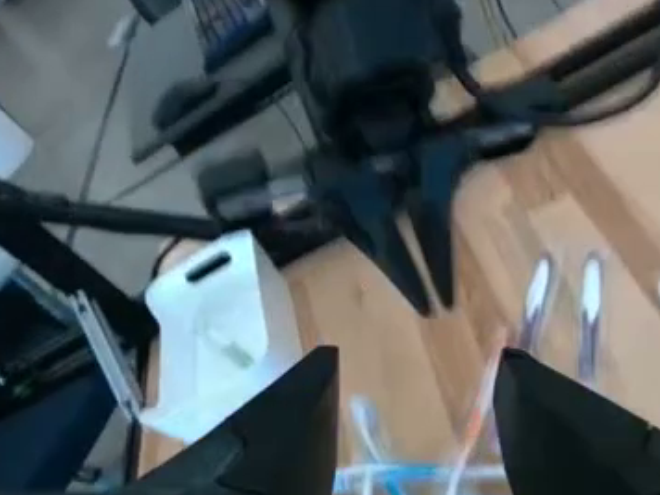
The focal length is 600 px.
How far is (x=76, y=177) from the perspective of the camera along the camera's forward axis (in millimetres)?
3423

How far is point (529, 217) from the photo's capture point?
54.9cm

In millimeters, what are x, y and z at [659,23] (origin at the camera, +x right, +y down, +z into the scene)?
(340, -232, 608)

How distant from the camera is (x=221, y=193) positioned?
0.955ft

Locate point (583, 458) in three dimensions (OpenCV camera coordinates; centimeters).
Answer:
(3.0, 2.5, 6.9)

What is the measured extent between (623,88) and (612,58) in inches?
1.49

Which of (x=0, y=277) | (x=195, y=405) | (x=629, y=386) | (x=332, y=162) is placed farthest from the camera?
(x=0, y=277)

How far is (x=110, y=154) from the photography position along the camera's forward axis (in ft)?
11.20

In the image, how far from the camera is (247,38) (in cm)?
101.8

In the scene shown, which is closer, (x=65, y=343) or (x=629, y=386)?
(x=629, y=386)

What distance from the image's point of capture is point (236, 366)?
611 mm

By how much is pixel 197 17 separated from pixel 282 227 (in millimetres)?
701

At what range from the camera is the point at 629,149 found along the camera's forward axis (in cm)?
54.1

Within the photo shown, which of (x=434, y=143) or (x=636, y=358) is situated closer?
(x=434, y=143)

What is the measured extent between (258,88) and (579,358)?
666 millimetres

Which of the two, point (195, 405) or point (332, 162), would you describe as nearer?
point (332, 162)

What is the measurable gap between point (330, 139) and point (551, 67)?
447 mm

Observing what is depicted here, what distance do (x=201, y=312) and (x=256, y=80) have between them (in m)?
0.42

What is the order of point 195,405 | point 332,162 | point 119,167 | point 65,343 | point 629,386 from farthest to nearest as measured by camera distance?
point 119,167
point 65,343
point 195,405
point 629,386
point 332,162

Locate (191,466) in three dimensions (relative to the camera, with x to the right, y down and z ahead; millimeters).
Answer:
(-14, 23, 63)

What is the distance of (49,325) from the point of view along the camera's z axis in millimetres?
1474

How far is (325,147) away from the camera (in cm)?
29.5

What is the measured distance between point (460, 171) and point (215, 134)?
740 mm
